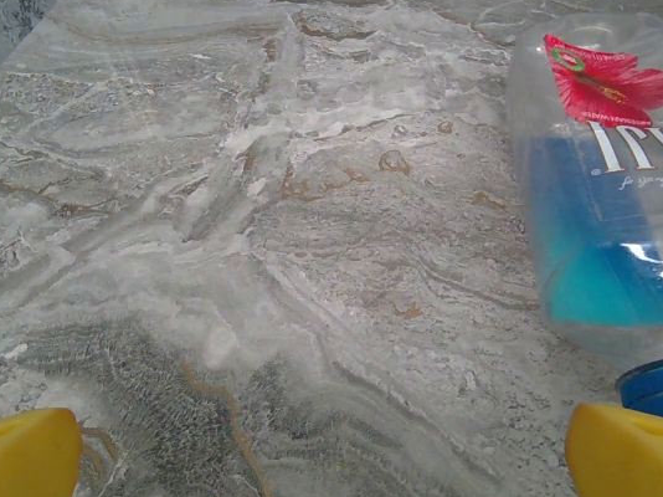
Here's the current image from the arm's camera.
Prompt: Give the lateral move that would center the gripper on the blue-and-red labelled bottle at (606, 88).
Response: right: 9.5 cm

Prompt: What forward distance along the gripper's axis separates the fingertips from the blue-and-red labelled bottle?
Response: 9.9 cm

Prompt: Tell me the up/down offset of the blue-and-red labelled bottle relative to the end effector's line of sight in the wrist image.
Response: up: 5.2 cm

